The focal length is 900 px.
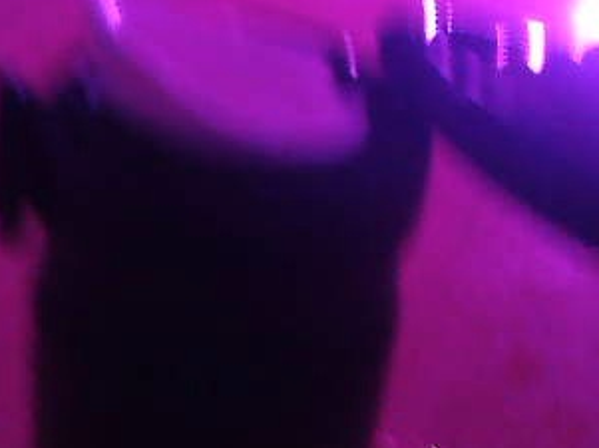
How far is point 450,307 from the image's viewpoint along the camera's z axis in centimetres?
43.4

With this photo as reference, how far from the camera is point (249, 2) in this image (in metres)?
0.740

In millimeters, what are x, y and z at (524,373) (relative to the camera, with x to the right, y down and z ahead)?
(93, 62, 403)

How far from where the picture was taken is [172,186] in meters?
0.120

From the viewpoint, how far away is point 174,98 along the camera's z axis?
121mm

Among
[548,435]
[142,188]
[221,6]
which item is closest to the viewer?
[142,188]

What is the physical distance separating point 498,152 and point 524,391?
0.280 m

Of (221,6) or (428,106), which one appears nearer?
(428,106)

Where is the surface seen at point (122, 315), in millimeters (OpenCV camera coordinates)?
(-26, 14, 133)

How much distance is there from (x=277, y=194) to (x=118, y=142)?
2.3 centimetres

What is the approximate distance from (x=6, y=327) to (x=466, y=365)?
19.7 cm

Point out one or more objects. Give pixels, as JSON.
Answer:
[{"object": "thermos cup", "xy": [215, 343]}]

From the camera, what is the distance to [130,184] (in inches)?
4.76

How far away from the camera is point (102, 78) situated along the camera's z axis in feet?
0.409

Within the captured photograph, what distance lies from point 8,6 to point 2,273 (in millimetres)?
349

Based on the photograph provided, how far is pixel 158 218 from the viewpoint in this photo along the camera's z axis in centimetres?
12.2

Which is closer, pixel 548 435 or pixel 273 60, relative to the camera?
pixel 273 60

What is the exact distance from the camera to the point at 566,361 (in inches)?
16.25
